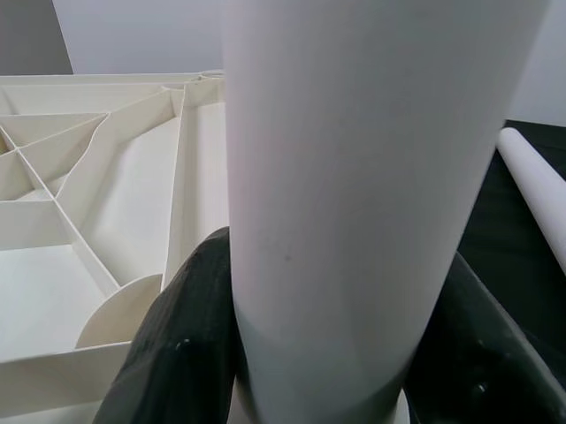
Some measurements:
- Where along the depth axis is pixel (325, 386), counting from the camera, in millimeters? Roughly is fine.
- Around 58 millimetres
- So how far away from us is pixel (278, 401) in this picture, in millimeters? Roughly is fine.
- Around 62 millimetres
- Pixel (245, 398) — depth, in millimeters? Roughly is fine.
- Around 68 millimetres
- Please tell me the depth of pixel (182, 306) as seen from the camera. Report lengths in millimeters. Roughly is fine.
- Around 58 millimetres
- How far from the camera would you say pixel (478, 294) is, in millimeters? Roughly is fine.
- Around 60 millimetres
- Estimate the camera's range to pixel (501, 123). Report lengths in millimeters. Roughly is fine.
- Around 53 millimetres
- What's the depth of pixel (225, 274) in this frame, in millimeters? Roughly is fine.
- Around 65 millimetres
